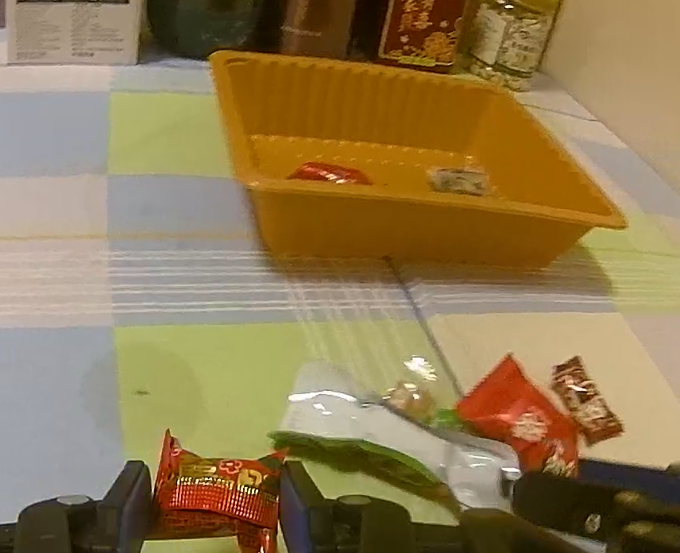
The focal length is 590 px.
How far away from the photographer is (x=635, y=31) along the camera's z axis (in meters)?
0.686

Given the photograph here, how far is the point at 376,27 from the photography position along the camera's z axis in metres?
0.661

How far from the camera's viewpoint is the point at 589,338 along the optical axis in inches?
15.06

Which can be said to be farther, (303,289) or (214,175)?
(214,175)

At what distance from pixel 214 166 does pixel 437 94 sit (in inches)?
8.36

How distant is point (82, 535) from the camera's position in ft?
0.296

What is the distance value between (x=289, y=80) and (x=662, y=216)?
0.423 metres

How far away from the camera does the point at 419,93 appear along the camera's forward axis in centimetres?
50.1

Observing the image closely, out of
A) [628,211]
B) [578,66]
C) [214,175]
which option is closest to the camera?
[214,175]

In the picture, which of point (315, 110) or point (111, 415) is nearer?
point (111, 415)

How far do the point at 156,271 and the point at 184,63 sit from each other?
333 millimetres

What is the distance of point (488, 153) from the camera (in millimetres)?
522

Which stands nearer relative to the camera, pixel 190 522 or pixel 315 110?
pixel 190 522

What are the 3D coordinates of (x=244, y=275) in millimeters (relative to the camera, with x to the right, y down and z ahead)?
(-55, -1, 340)

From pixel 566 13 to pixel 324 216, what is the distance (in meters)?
0.698

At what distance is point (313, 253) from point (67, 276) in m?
0.148

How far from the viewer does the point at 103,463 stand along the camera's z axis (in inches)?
8.82

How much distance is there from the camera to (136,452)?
0.765ft

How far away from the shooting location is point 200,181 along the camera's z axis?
0.404m

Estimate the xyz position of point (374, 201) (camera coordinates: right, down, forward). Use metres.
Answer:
(0.020, -0.042, 0.331)

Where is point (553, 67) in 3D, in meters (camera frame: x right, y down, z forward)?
(0.342, -0.323, 0.848)

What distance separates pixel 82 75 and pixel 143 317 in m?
0.330

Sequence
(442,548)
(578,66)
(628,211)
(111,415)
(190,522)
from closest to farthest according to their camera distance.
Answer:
(442,548) < (190,522) < (111,415) < (628,211) < (578,66)
